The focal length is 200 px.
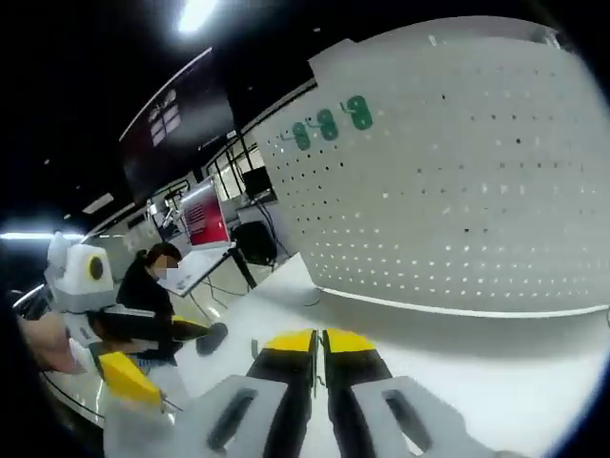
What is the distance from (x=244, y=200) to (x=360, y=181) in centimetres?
315.7

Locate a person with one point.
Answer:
(152, 286)

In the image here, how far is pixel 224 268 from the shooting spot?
294.3 centimetres

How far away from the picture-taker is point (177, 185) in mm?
4746

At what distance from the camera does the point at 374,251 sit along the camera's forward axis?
0.306 m

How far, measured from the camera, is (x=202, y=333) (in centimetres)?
18.8

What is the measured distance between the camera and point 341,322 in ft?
1.138

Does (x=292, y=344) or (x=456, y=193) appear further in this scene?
(x=456, y=193)

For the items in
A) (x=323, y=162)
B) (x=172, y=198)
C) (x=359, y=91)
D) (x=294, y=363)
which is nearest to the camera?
(x=294, y=363)

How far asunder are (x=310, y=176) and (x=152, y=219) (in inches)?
237.48

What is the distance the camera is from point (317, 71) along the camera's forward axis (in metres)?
2.280

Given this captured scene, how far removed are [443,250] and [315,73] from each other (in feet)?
10.548

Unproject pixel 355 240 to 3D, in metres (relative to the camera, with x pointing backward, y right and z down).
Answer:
(-0.318, 0.062, 0.010)

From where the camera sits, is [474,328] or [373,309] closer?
[474,328]

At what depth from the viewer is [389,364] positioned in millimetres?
232

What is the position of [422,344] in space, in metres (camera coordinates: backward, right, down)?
(-0.236, 0.157, 0.164)

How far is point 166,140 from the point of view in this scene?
0.482m

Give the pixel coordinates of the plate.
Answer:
[458,191]

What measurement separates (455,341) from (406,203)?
0.704 ft
